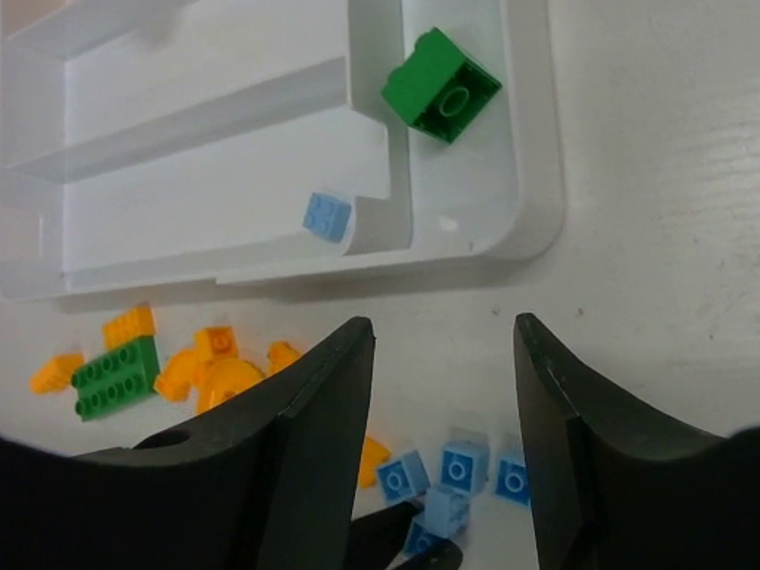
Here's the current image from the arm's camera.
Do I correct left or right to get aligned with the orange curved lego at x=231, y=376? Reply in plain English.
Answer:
Looks like left.
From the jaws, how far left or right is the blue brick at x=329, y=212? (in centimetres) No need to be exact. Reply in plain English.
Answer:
My estimate is 5 cm left.
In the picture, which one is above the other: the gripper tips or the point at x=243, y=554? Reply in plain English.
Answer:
In the picture, the gripper tips are above the point at x=243, y=554.
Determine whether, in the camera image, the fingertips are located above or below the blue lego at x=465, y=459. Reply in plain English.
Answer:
The fingertips appear above the blue lego at x=465, y=459 in the camera image.
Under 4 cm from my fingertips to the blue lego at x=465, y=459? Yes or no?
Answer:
no
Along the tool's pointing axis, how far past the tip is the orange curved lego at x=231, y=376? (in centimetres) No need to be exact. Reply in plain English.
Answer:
Close to 5 cm.
